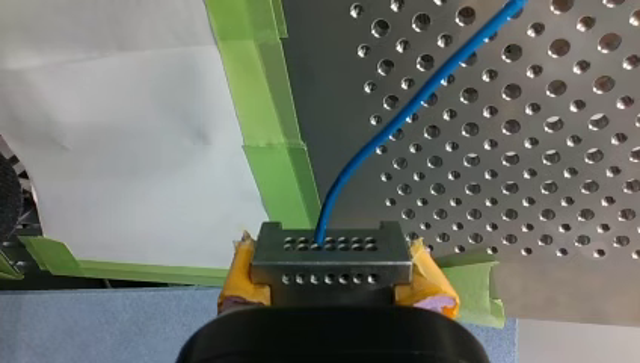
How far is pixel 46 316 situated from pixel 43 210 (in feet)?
0.382

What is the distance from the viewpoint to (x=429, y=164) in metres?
0.271

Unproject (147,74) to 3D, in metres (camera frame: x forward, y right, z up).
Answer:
(0.288, -0.111, 0.075)

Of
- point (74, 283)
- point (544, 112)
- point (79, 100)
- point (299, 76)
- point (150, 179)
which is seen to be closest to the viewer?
point (544, 112)

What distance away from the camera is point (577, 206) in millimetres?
261

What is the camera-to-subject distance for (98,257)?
0.448 meters

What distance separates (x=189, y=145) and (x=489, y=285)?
9.08 inches

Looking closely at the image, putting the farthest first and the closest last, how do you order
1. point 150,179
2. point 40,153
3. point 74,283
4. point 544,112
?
point 74,283, point 40,153, point 150,179, point 544,112

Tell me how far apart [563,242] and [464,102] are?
0.373 feet

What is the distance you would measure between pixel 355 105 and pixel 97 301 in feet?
1.133

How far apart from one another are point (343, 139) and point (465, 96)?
7.5 cm

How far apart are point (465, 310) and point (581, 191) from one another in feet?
0.368

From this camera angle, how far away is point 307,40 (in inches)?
9.55

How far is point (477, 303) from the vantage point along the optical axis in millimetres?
304

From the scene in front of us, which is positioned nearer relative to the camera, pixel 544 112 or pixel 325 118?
pixel 544 112

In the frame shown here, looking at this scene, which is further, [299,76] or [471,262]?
[471,262]

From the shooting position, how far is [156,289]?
0.441 meters

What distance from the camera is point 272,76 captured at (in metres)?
0.262

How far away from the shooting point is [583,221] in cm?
26.6

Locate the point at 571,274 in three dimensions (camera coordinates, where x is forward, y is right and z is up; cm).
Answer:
(29.4, 16.1, -5.1)

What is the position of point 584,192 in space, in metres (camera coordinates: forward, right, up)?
(0.255, 0.147, 0.001)

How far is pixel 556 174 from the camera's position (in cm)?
25.2

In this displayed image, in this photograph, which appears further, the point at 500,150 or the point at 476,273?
the point at 476,273
